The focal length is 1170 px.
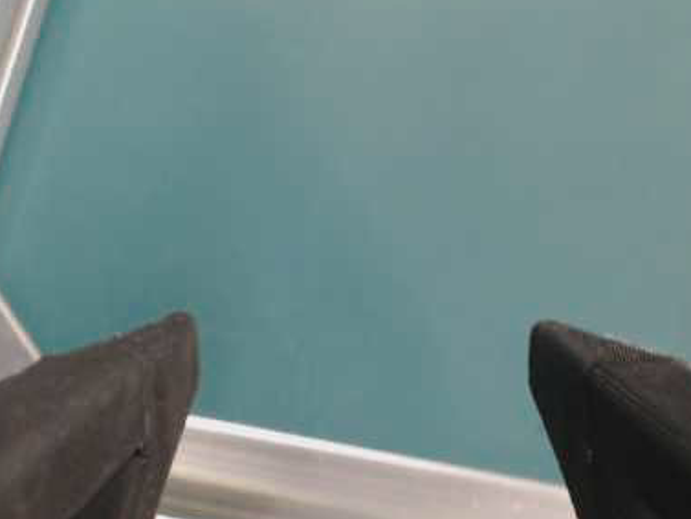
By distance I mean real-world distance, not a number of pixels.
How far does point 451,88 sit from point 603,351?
5.34 inches

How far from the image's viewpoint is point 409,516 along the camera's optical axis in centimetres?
20.6

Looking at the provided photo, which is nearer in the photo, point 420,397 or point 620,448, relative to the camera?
point 620,448

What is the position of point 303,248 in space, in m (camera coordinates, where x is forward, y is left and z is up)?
(0.253, 0.009, 0.002)

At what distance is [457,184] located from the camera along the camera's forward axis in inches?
10.22

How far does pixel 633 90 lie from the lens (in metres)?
0.270

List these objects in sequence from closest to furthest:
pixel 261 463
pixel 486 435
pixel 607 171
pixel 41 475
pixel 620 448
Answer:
pixel 41 475 → pixel 620 448 → pixel 261 463 → pixel 486 435 → pixel 607 171

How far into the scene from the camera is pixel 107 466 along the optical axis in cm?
12.8

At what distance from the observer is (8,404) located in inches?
4.63

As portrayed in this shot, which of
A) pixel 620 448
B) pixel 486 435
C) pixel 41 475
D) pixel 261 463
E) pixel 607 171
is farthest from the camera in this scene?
pixel 607 171

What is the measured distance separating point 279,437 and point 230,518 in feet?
0.055

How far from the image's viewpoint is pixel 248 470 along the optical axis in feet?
0.678

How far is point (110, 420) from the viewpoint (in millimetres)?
127

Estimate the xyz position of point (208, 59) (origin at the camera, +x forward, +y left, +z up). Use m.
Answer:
(0.267, 0.031, 0.046)

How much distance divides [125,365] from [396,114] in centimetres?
14.3

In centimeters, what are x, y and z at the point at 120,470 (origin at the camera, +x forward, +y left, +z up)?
(13.8, 2.7, -2.5)

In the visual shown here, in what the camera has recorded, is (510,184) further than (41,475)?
Yes

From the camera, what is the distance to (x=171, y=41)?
0.268 meters

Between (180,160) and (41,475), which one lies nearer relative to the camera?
(41,475)

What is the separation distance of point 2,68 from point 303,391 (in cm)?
9.2

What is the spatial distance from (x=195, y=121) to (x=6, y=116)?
4.1cm

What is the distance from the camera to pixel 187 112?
26.2 cm
